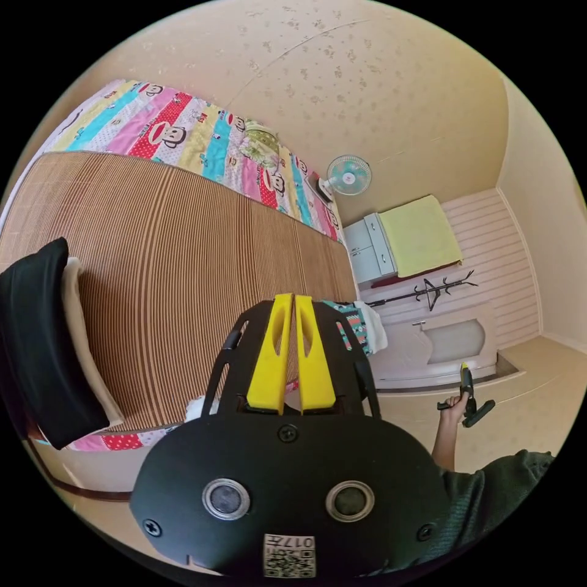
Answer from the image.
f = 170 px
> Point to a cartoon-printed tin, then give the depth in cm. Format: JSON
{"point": null, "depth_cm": null}
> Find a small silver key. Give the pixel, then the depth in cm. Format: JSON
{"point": null, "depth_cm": null}
